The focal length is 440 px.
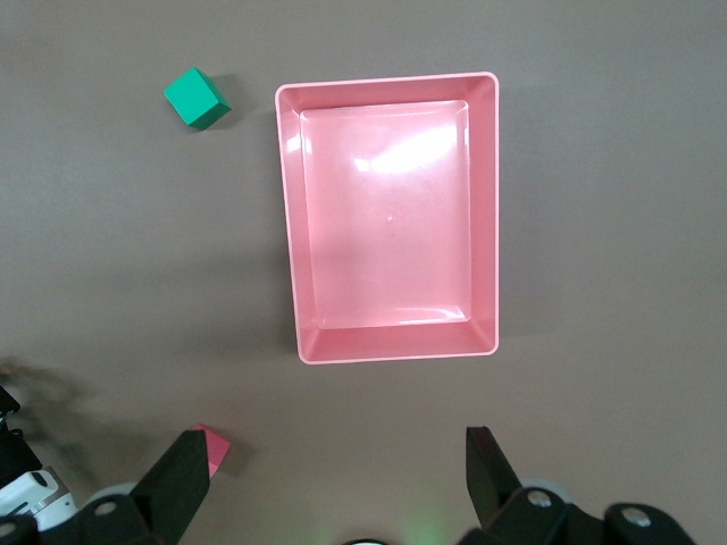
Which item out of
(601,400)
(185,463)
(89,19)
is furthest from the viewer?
(601,400)

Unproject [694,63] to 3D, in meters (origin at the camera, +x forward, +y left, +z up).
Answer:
(0.549, -0.413, 0.266)

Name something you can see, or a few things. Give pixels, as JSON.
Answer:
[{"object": "pink tray", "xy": [286, 227]}]

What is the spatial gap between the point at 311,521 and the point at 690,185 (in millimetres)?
741

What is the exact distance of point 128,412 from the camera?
660 millimetres

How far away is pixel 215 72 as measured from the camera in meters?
0.559

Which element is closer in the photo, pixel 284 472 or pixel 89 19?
pixel 89 19

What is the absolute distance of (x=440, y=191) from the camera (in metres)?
0.588

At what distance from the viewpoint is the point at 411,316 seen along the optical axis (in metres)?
0.626

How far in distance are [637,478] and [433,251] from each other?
1.592ft

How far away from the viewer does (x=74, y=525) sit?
10.0cm

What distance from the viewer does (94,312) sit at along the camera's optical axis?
2.058 ft

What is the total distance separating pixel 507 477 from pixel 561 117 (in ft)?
1.842

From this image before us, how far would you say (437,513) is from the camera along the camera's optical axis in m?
0.693

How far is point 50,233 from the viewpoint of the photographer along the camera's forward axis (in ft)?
1.978

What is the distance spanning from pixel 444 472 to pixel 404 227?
385mm

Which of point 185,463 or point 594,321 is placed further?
point 594,321

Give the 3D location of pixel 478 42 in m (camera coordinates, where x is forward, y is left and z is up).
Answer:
(0.548, -0.141, 0.291)
